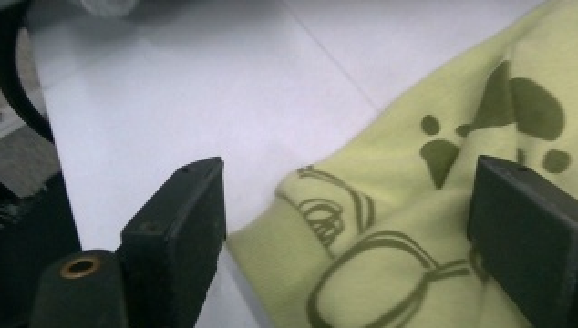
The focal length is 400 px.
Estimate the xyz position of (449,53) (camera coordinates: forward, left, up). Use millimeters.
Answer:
(139, -58, 40)

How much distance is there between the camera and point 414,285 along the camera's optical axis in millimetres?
102

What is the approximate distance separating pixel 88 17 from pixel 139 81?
0.06 meters

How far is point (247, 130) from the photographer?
14.3 centimetres

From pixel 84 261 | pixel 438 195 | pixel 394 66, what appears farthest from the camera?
pixel 394 66

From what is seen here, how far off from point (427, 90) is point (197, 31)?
0.327 ft

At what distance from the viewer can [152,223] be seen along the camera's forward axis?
0.223ft

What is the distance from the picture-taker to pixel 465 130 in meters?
0.12

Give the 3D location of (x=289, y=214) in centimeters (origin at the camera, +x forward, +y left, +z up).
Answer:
(12.5, 0.0, -1.6)

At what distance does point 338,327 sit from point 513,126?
0.07 metres

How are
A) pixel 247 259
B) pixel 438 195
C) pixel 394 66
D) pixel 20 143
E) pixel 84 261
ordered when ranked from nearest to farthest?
pixel 84 261 → pixel 438 195 → pixel 247 259 → pixel 394 66 → pixel 20 143

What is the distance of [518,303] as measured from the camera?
74 mm

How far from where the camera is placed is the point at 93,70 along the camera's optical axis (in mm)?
174

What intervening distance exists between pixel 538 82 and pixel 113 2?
6.04 inches

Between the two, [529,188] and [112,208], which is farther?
[112,208]

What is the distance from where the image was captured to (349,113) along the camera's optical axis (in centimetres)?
13.7

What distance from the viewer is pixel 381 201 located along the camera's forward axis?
0.12m

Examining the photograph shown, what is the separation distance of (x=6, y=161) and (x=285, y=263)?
1.20 m

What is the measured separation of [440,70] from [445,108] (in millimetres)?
16

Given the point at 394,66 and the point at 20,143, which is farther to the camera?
the point at 20,143

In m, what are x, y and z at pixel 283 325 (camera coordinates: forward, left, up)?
(0.110, 0.001, -0.044)

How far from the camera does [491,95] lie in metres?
0.10
